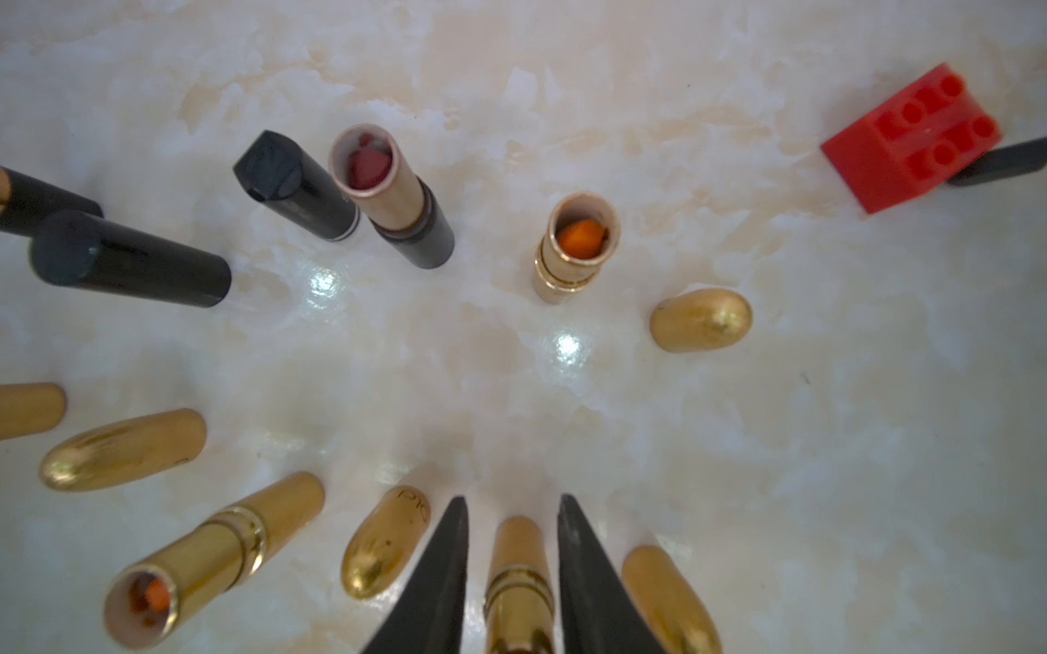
(1) Find the true width of the gold lipstick @ (161, 591).
Solution: Something like 0.7 inches.
(2) the depth at the gold cap @ (383, 543)?
Solution: The depth is 4.1 inches.
(3) I'd like to know the distance between the gold lipstick @ (161, 591) and the gold cap @ (383, 543).
Solution: Approximately 1.8 inches.
